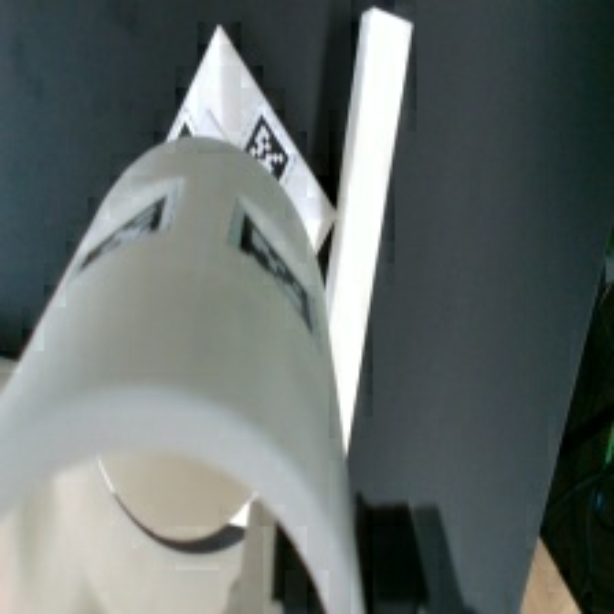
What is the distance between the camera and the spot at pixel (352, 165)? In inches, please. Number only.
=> 8.8
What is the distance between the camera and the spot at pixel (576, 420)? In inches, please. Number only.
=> 48.0
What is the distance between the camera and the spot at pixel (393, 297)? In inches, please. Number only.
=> 10.5
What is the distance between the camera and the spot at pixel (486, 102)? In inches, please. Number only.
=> 10.0
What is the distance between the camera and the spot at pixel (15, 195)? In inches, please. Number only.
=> 9.5
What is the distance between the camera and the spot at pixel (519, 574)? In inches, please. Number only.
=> 12.2
